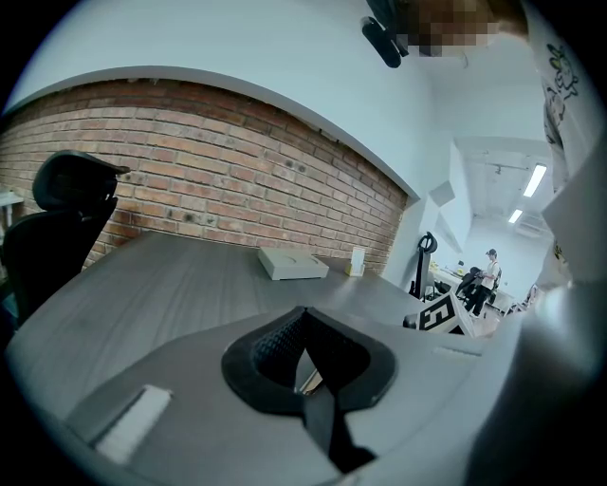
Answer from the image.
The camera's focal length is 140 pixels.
I want to know how far pixel (414, 236) is from the camera. -> 105.2 cm
I want to know how far pixel (409, 189) is from the camera. -> 94.3 cm
I want to know how far pixel (381, 125) is from the camera. -> 64.0 cm
I want to know how far pixel (301, 123) is from the camera. -> 59.6 cm
I want to know how far pixel (320, 121) is from the camera. -> 53.6 cm
I want to know how far pixel (329, 108) is from the camera. -> 50.0 cm
Estimate depth: pixel (391, 321). -> 36.7 cm
